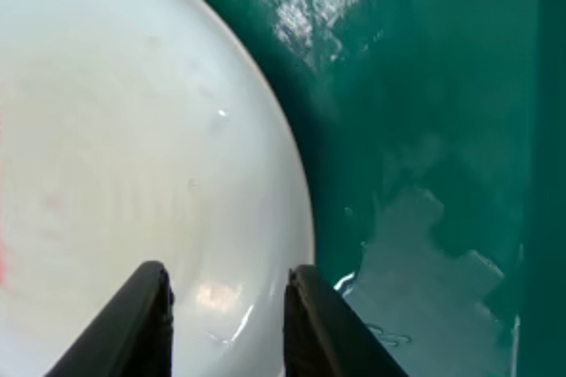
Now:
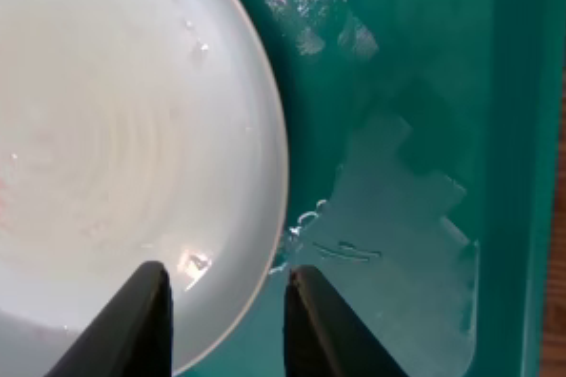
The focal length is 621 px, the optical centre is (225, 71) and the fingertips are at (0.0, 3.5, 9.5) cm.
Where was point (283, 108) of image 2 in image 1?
[307, 181]
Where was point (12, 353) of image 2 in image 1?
out of view
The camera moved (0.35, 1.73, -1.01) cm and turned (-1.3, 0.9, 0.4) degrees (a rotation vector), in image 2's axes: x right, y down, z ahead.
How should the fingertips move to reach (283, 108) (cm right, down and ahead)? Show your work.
Match in image 1: (307, 181)
Lens distortion: small
With the camera's turn undone = (307, 181) rotated by (1.3, -0.9, -0.4) degrees = (298, 166)
Disparity in y = 166 - 108 = 58 px
Pixels from centre = 166 - 71 = 95 px
Depth = (focal length · move down - pixels from centre · move ahead) / disparity = (621 · 1.73 - 95 · (-1.01)) / 58 = (1074.33 - (-95.95)) / 58 = 1170.28 / 58 = 20.2 cm
Right of the camera = (x - centre x) · depth / focal length = (283 - 225) · 20.2 / 621 = 1.9 cm
Down from the camera = (y - centre y) · depth / focal length = (108 - 71) · 20.2 / 621 = 1.2 cm
From the fingertips = (right, down, depth) - fingertips = (1.9, 1.2, 20.2) - (0.0, 3.5, 9.5) = (1.9, -2.3, 10.7) cm
Would the fingertips close on that exact spot? no
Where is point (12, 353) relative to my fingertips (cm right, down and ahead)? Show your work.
Match in image 1: out of view, so can't triangulate
Estimated depth ≈ 23.6 cm
Right of the camera = (x - centre x) · depth / focal length = (12 - 225) · 23.6 / 621 = -8.1 cm
Down from the camera = (y - centre y) · depth / focal length = (353 - 71) · 23.6 / 621 = 10.7 cm
From the fingertips = (right, down, depth) - fingertips = (-8.1, 10.7, 23.6) - (0.0, 3.5, 9.5) = (-8.1, 7.2, 14.1) cm
Would the fingertips close on that exact spot? no
